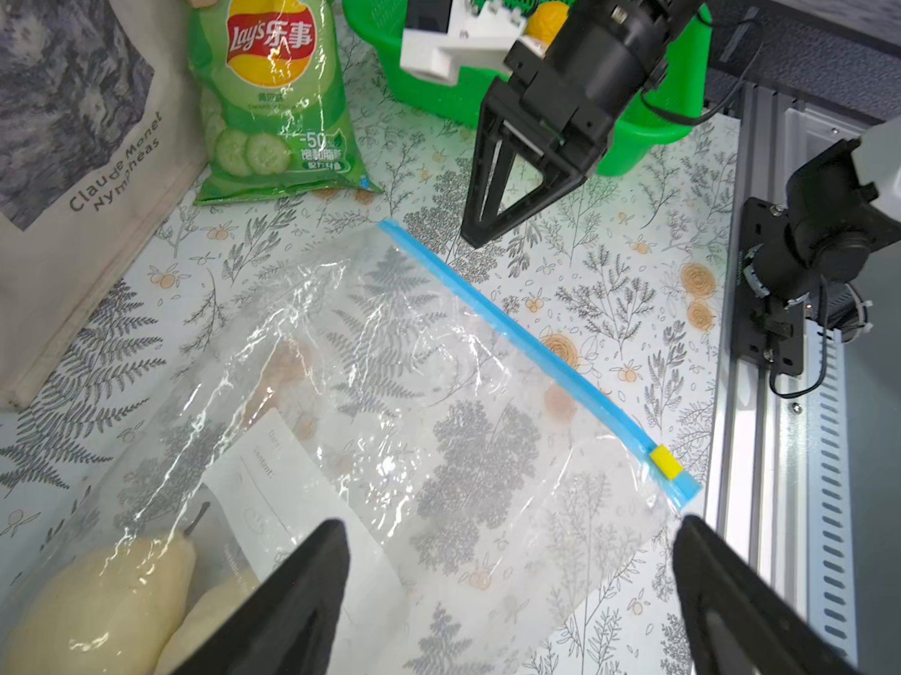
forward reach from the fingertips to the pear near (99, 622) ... 6.6 centimetres
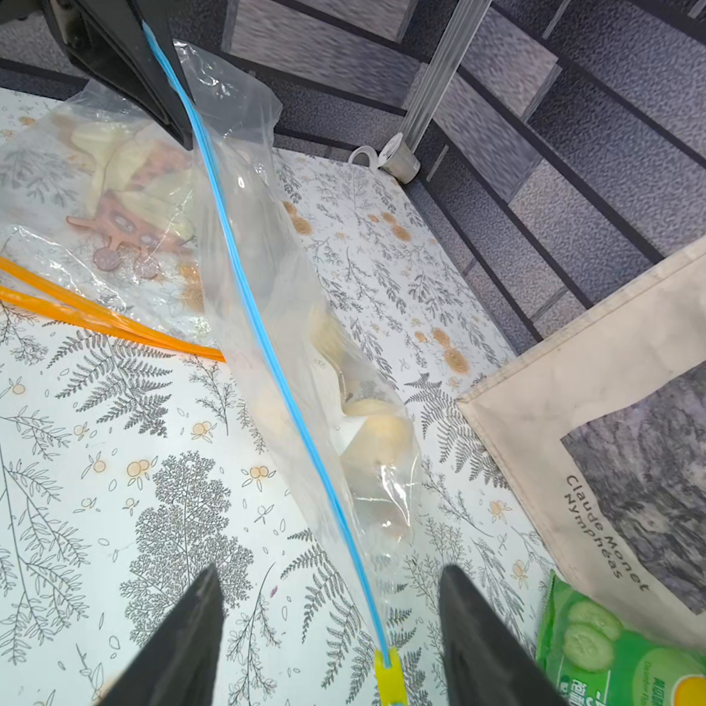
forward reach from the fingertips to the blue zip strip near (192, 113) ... 15.5 centimetres
